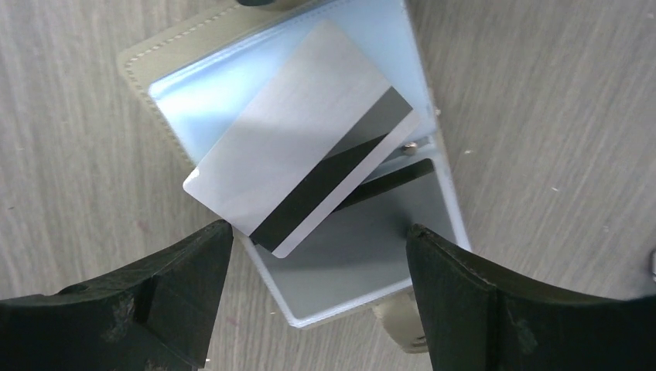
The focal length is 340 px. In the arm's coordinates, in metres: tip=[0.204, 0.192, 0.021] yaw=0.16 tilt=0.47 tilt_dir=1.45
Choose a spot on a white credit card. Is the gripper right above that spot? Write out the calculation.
White credit card: pixel (329, 119)
Going straight down, the gripper lands at: (317, 230)
Gap right in the image ~ 0.005 m
Gap up in the image ~ 0.050 m
Image right, in the arm's axes = (cos(yaw), sin(yaw)) = (cos(0.16), sin(0.16)) = (0.987, 0.159)
Image up, in the arm's axes = (-sin(yaw), cos(yaw)) = (-0.159, 0.987)
Move = gap right * image right + gap up * image up = 0.005 * (0.987, 0.159) + 0.050 * (-0.159, 0.987) = (-0.003, 0.050) m
Goal = tip + move = (0.204, 0.192) + (-0.003, 0.050) = (0.201, 0.242) m
Length of the move = sqrt((-0.003)**2 + 0.050**2) = 0.050 m
Lined up (within 0.02 m)? 0.050 >= 0.02, so no
